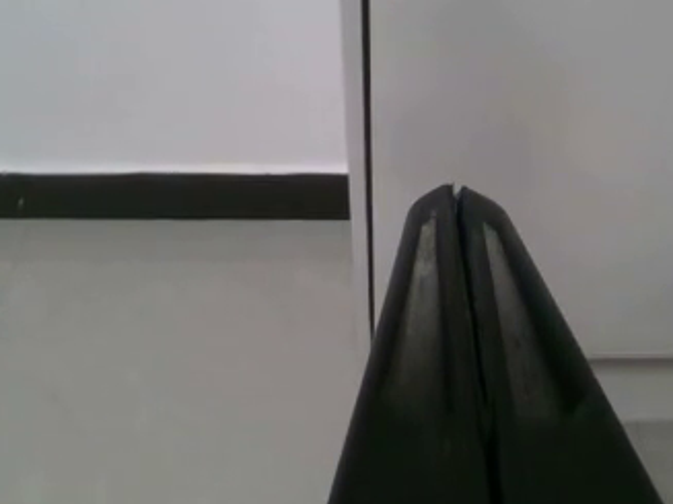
straight-line distance the surface at [618, 305] to the surface at [659, 324]: 2.0 inches
straight-line distance the surface at [534, 196] to the surface at [630, 182]: 2.4 inches
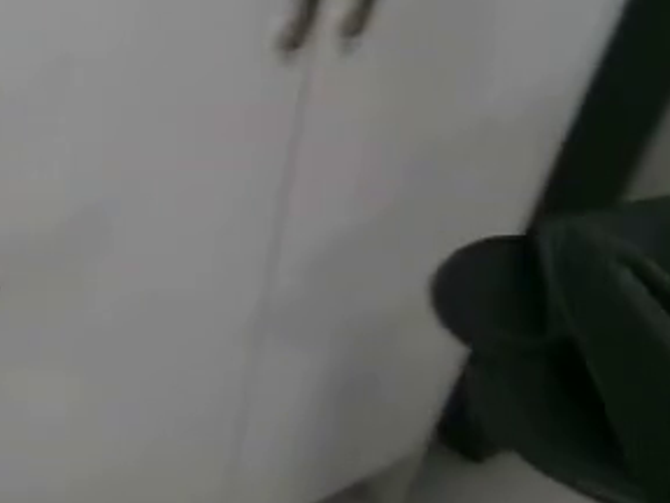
straight-line distance the surface at [124, 362] to the surface at [170, 5]: 8.8 inches
straight-line distance the surface at [194, 334] to the surface at [431, 371]: 14.1 inches
